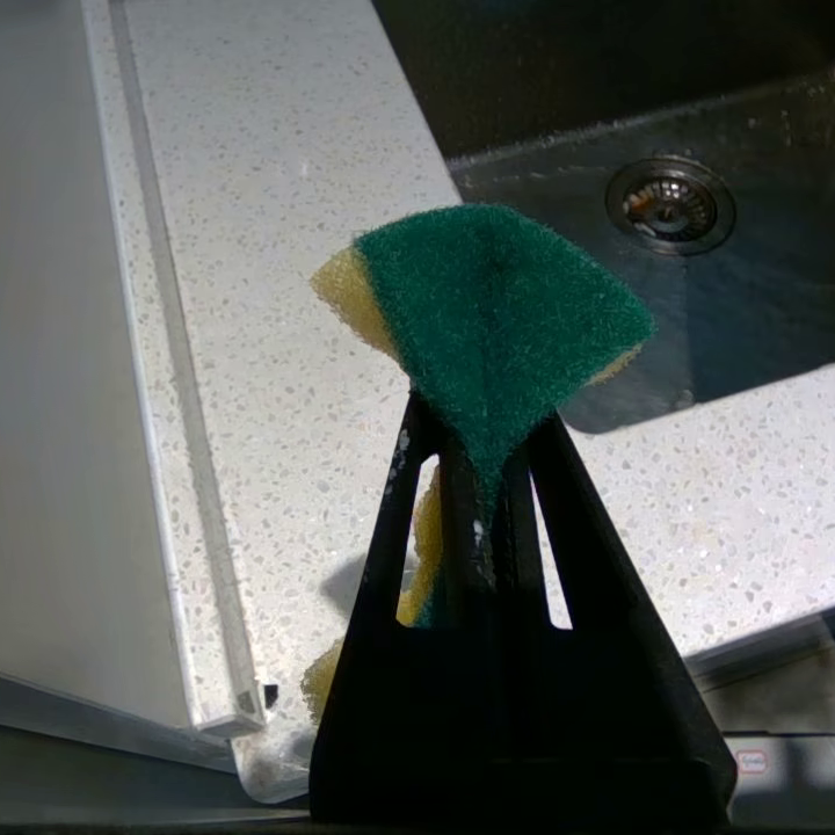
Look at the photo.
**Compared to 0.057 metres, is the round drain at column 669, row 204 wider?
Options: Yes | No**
Yes

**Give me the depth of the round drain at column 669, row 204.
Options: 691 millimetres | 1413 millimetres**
691 millimetres

